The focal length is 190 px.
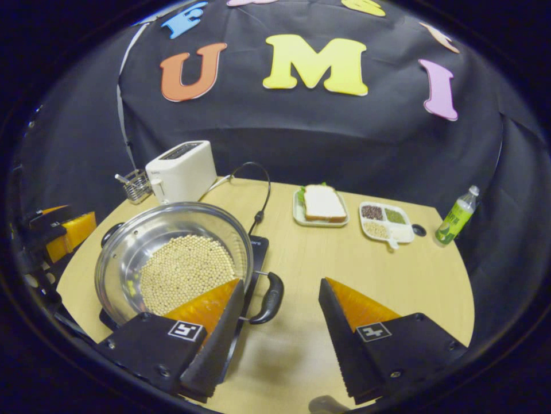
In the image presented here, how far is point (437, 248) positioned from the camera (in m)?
0.36

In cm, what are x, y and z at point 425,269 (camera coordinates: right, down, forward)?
(36.6, 17.1, 31.5)

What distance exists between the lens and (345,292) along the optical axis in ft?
0.36

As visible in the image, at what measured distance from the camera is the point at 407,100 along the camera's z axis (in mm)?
420

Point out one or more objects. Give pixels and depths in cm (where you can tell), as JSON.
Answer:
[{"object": "black induction cooktop", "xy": [257, 250], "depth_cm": 33.1}, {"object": "green bottle", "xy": [454, 217]}, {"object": "white toaster", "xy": [182, 170], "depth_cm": 43.8}, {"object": "divided snack tray", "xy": [385, 221], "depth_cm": 44.6}, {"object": "steel pot", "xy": [142, 242], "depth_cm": 26.5}, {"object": "sandwich plate", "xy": [321, 204], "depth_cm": 47.3}]

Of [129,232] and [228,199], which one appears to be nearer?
[129,232]

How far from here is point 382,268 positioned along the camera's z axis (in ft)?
1.12

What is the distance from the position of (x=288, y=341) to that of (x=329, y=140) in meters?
0.65

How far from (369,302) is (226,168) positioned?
73.2 centimetres

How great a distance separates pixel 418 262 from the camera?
0.34 metres

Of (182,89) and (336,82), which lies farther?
(182,89)

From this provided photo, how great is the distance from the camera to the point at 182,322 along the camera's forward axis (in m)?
0.07

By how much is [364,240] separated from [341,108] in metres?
0.48

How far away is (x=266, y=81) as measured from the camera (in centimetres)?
48.9

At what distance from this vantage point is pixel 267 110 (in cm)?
55.8

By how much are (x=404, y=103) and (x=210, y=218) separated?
0.73m

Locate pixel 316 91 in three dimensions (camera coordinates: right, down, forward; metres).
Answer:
(0.132, -0.437, 0.490)

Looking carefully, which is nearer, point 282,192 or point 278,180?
point 282,192
